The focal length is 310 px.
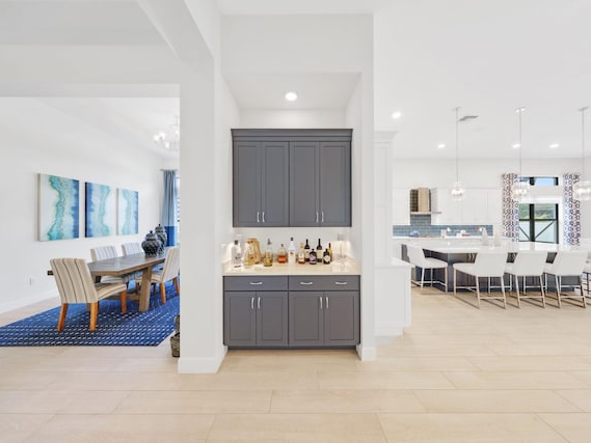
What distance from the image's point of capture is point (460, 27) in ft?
10.1

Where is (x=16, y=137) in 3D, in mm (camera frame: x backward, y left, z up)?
(-4569, 4138, 1245)

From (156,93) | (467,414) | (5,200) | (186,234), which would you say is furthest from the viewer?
(5,200)

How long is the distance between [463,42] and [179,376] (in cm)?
440

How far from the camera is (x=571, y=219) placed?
8.68 metres

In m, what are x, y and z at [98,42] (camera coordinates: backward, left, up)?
(-3.00, 1.92, 1.75)

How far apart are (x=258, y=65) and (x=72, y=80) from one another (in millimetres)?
1841

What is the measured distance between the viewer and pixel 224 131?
9.98ft

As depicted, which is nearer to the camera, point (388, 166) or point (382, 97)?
point (388, 166)

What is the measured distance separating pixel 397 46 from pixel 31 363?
490 cm

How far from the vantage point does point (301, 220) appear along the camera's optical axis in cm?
332

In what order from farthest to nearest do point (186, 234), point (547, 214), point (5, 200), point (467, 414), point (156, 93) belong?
point (547, 214) → point (5, 200) → point (156, 93) → point (186, 234) → point (467, 414)

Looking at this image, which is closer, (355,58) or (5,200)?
(355,58)

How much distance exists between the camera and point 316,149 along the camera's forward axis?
3280 mm

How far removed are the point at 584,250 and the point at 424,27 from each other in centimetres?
451

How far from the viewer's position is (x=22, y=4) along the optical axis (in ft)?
9.37

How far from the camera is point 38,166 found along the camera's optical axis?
16.1ft

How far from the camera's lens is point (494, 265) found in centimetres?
476

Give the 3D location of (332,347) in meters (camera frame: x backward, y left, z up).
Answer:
(-3.12, -0.38, -1.28)

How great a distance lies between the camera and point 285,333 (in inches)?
119

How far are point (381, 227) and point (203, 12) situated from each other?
266 centimetres

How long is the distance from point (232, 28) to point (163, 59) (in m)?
0.74

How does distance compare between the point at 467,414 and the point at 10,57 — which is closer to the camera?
the point at 467,414
